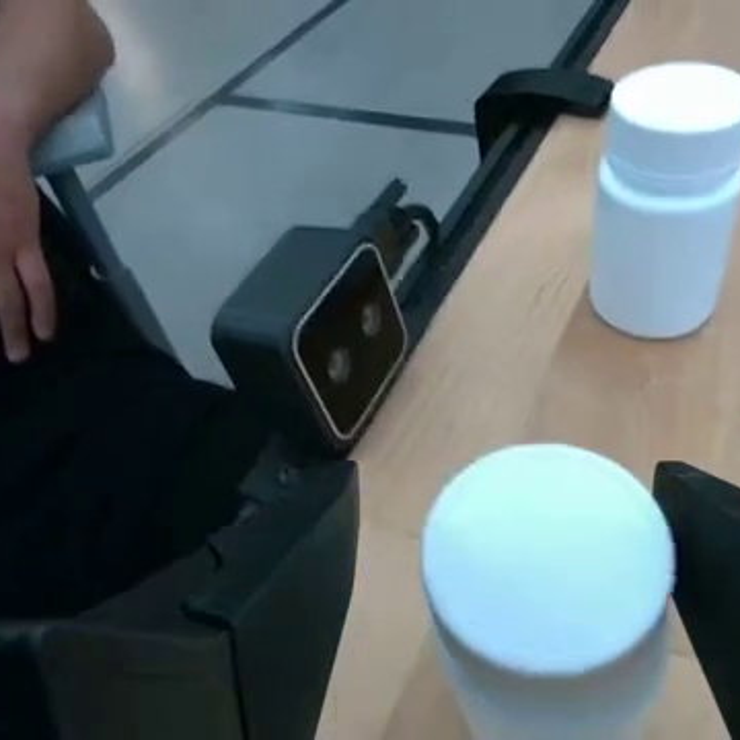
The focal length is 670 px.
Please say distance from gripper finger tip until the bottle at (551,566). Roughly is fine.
Approximately 0.02 m
